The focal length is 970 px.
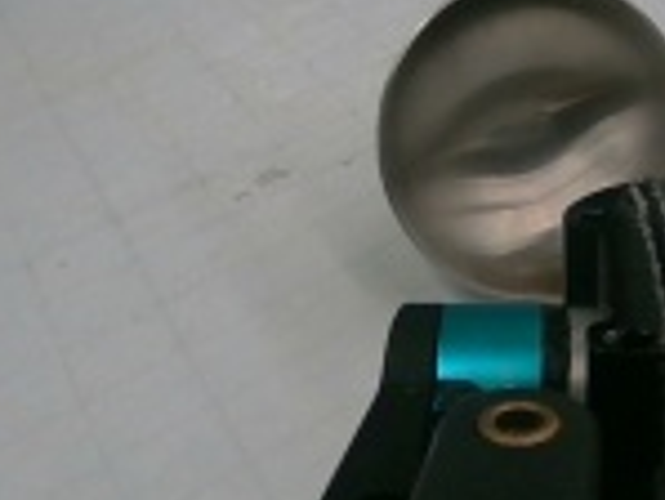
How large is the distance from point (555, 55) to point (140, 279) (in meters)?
0.115

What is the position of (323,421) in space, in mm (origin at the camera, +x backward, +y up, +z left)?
(-200, -34, 1)

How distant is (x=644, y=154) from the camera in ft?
0.664

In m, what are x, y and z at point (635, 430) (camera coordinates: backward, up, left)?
(-0.072, -0.014, -0.023)

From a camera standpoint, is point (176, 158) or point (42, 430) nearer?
point (42, 430)

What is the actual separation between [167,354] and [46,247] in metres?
0.060

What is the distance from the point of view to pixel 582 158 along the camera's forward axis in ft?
0.673

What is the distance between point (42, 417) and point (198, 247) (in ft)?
0.179

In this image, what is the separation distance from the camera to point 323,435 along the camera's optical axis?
0.647 ft

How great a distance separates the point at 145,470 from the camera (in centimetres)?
20.3

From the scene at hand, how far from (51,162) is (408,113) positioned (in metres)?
0.139

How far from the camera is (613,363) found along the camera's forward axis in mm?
72

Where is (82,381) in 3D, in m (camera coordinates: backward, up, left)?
(-0.228, -0.029, 0.053)

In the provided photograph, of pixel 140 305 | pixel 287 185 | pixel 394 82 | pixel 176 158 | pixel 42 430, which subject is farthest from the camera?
pixel 176 158

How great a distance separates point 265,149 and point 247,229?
34 mm

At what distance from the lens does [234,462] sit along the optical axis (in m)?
0.199

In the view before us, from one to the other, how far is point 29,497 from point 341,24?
0.181m

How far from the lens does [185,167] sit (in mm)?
283

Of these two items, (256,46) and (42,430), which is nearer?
(42,430)

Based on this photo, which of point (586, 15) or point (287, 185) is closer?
point (586, 15)

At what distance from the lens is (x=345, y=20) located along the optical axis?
0.327 metres

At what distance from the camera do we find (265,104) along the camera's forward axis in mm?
299

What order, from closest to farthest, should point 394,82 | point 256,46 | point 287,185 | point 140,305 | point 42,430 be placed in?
point 394,82 → point 42,430 → point 140,305 → point 287,185 → point 256,46
